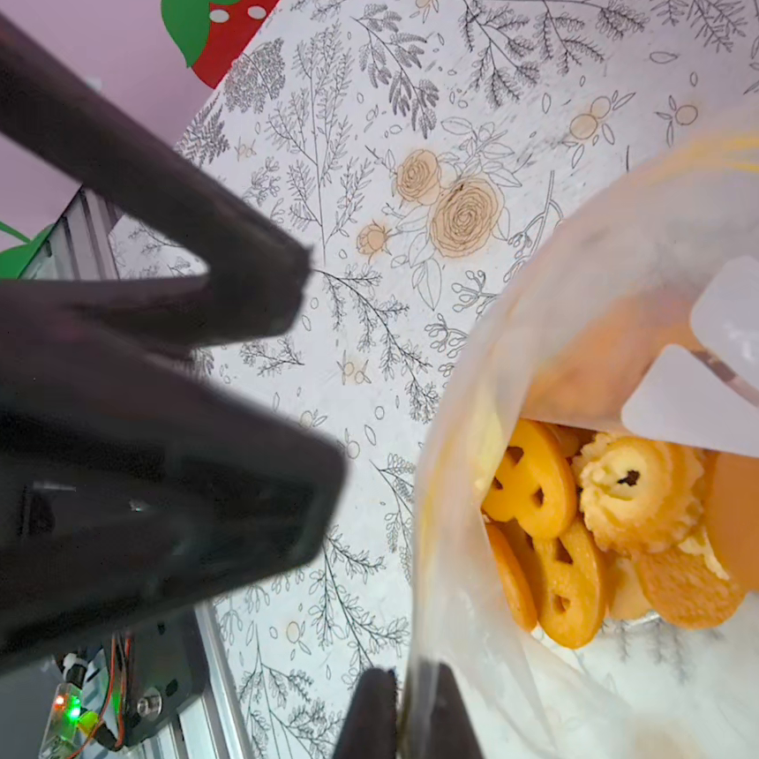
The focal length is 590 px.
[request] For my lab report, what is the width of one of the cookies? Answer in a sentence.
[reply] I'd estimate 0.033 m.
